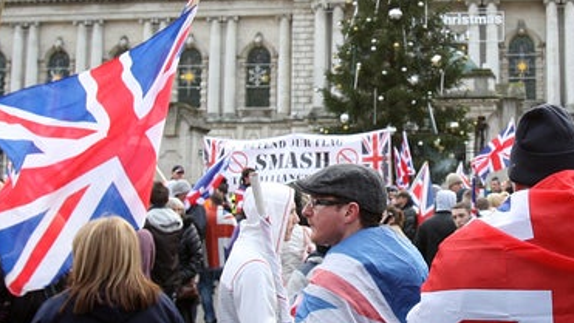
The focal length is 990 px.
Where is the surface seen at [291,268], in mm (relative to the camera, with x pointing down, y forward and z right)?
(939, 8991, 55)

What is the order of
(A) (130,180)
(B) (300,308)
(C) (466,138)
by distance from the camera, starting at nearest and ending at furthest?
1. (B) (300,308)
2. (A) (130,180)
3. (C) (466,138)

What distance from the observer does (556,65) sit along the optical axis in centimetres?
4504

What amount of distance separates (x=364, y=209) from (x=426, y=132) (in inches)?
832

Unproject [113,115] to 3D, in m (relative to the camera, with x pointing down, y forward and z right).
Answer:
(-0.32, 6.83, -1.15)

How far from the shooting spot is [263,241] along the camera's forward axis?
5.50 m

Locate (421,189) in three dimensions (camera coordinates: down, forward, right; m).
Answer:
(0.49, 17.25, 2.35)

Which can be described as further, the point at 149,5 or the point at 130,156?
the point at 149,5

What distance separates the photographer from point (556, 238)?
2995 millimetres

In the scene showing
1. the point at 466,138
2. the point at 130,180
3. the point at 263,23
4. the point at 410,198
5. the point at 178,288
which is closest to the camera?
the point at 130,180

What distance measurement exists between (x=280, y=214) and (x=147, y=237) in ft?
12.7

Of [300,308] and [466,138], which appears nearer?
[300,308]

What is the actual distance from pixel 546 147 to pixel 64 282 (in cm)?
542

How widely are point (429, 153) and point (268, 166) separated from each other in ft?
28.9

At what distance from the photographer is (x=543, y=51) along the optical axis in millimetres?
45861

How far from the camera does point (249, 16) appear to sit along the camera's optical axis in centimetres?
5160

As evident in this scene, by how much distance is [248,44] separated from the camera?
5187 centimetres

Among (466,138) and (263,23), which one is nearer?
(466,138)

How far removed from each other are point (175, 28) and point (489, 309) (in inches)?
182

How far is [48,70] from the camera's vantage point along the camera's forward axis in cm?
5496

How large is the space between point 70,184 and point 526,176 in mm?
3994

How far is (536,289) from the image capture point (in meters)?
2.94

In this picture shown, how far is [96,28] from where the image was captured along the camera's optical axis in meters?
53.9
